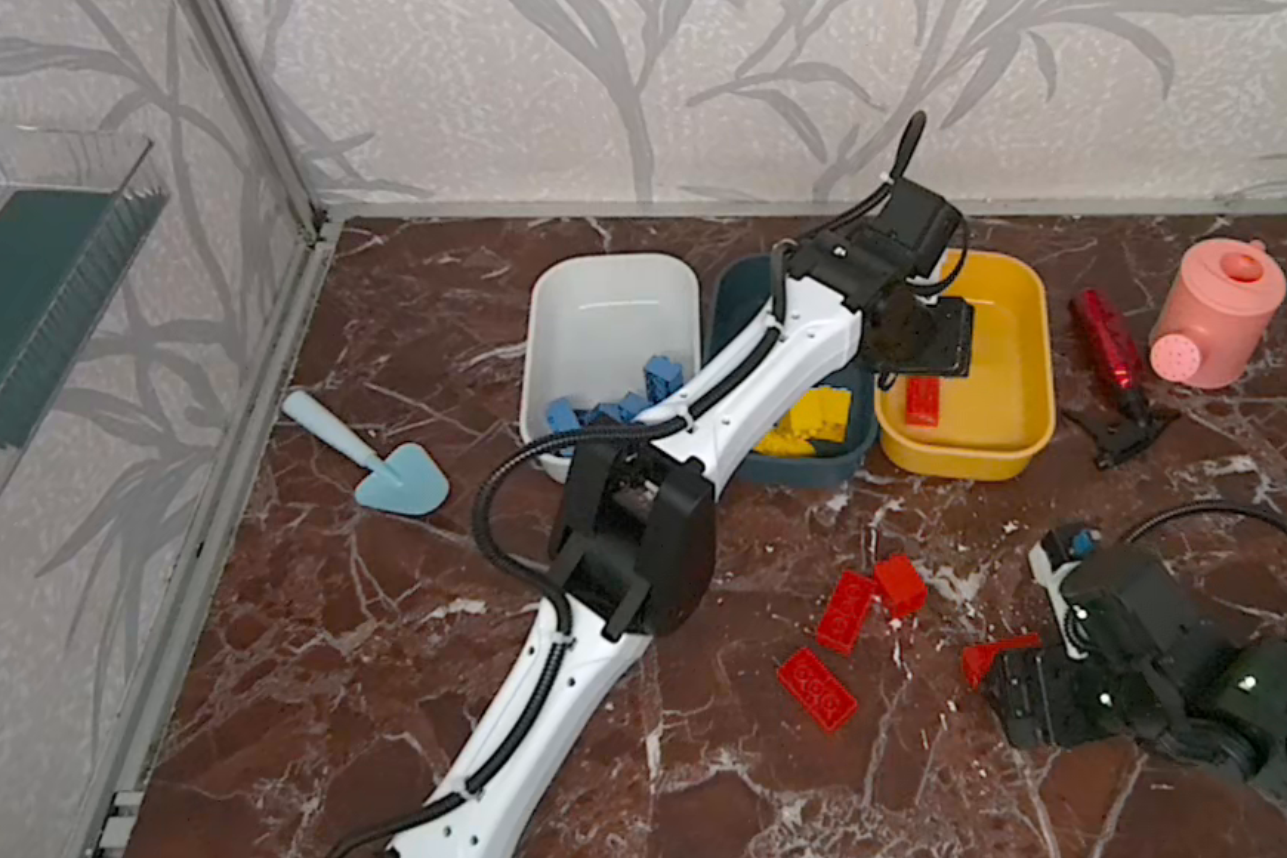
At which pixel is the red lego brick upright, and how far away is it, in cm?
(852, 596), 91.8 cm
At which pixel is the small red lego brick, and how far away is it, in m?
(903, 589), 0.919 m
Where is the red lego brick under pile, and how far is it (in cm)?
(830, 704), 86.3 cm
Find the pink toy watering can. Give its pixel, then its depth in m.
(1224, 296), 1.002 m
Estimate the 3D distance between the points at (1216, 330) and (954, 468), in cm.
27.9
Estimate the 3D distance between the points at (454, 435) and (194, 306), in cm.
28.7
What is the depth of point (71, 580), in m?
0.877
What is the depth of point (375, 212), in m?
1.250
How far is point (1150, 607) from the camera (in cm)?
65.2
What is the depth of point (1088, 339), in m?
1.084
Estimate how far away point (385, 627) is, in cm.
92.0
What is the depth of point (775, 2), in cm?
107.5
